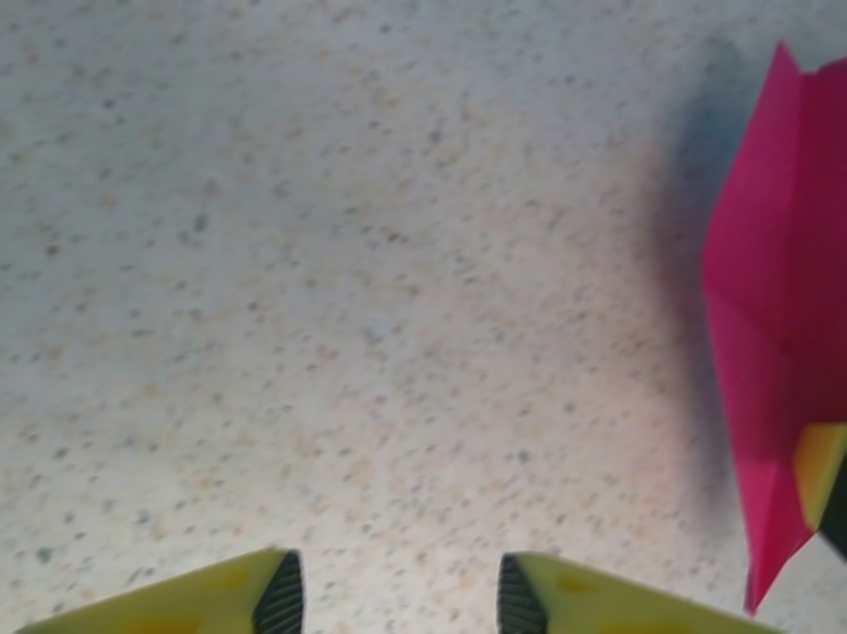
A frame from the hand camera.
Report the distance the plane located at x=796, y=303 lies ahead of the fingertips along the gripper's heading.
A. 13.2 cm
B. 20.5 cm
A
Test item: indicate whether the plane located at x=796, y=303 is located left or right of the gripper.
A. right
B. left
A
